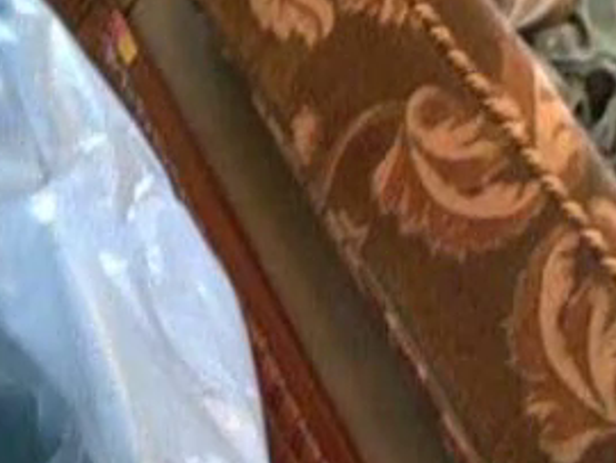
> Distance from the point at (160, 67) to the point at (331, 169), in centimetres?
29.6cm or so.
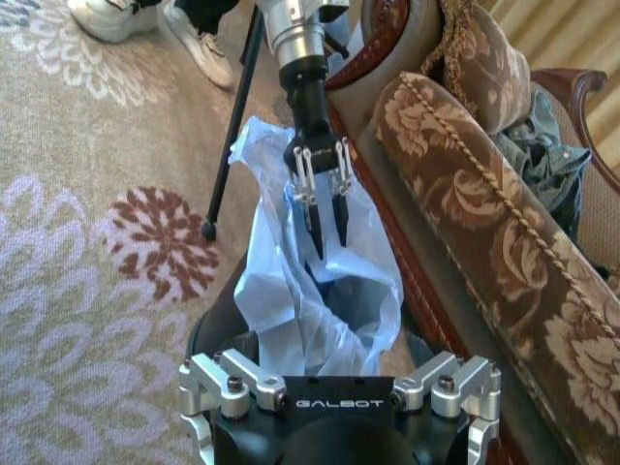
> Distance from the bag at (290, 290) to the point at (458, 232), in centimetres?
59.4cm or so.
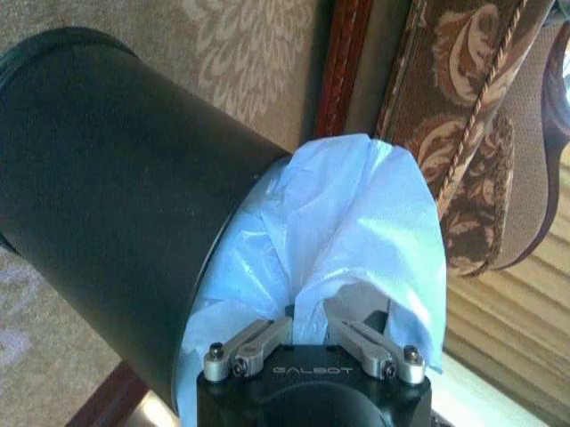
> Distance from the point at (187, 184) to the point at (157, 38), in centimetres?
26.9cm or so.
